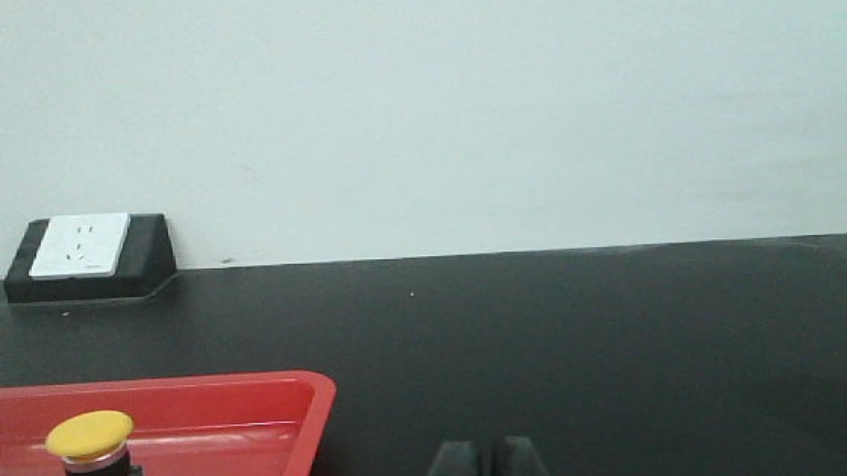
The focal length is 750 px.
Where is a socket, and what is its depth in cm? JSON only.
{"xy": [79, 247], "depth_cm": 80.7}
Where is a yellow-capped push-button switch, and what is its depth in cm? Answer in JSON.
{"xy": [85, 437], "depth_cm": 36.9}
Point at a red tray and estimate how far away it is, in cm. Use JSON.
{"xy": [223, 444], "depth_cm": 50.2}
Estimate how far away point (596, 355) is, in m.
0.605
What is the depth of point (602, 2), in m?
0.781
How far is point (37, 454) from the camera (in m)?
0.503
